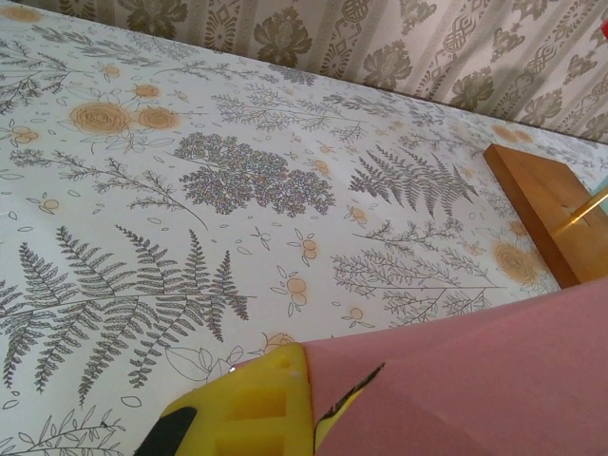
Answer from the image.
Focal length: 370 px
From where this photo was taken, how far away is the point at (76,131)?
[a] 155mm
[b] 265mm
b

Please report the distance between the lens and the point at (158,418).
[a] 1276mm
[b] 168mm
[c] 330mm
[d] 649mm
b

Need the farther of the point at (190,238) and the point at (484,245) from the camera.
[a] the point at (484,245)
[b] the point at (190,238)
a

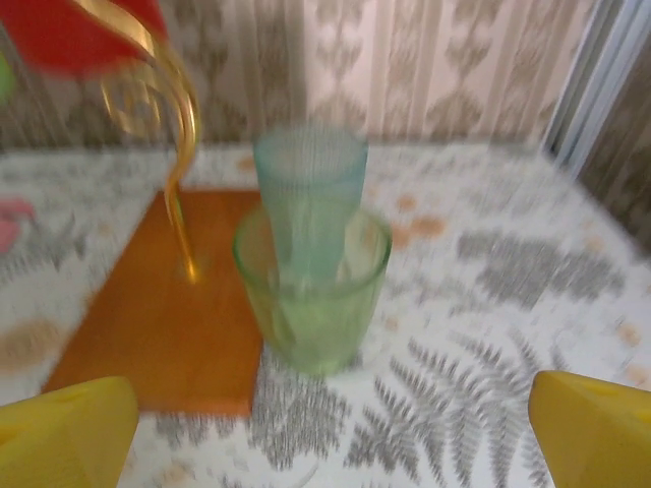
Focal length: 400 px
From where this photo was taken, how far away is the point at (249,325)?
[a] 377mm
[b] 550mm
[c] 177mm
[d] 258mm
d

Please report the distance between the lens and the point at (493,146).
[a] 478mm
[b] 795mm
a

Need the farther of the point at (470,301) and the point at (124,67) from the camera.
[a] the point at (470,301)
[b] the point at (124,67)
a

